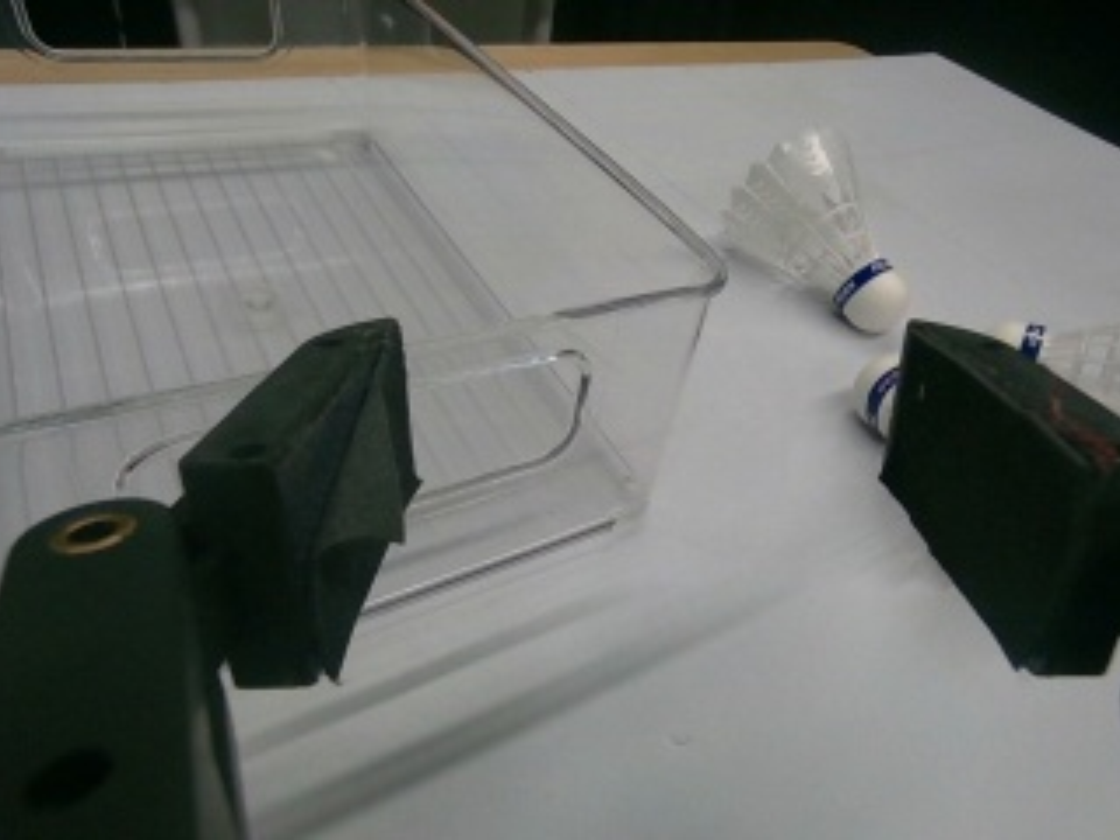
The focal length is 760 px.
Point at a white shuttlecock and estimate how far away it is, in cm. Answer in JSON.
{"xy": [792, 218], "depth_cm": 29.8}
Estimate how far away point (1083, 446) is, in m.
0.075
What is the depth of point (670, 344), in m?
0.166
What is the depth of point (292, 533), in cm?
7.2
